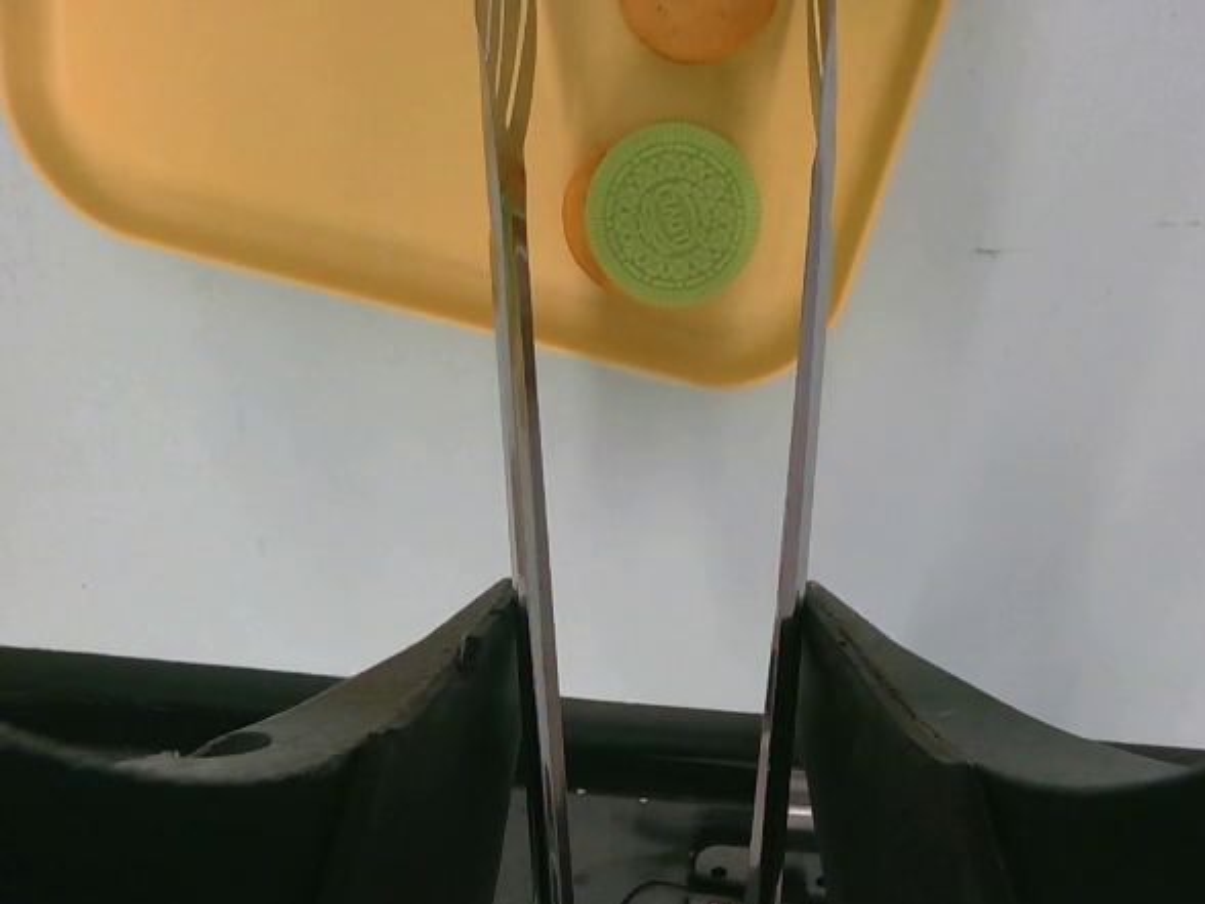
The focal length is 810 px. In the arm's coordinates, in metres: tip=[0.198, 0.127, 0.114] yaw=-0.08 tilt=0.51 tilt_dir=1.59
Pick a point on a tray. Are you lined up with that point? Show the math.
Tray: at (289, 138)
Spot straight below the gripper: (680, 430)
Gap right in the image ≈ -0.103 m
Gap up in the image ≈ 0.082 m
Image right, in the arm's axes = (cos(yaw), sin(yaw)) = (cos(-0.08), sin(-0.08)) = (0.997, -0.080)
Image up, in the arm's axes = (-sin(yaw), cos(yaw)) = (0.080, 0.997)
Move = gap right · image right + gap up · image up = -0.103 · (0.997, -0.080) + 0.082 · (0.080, 0.997) = (-0.096, 0.090) m
New position = tip + move = (0.198, 0.127) + (-0.096, 0.090) = (0.102, 0.217) m
Distance to move = √((-0.096)² + 0.090²) = 0.132 m
Lined up (within 0.02 m)? 0.132 ≥ 0.02, so no
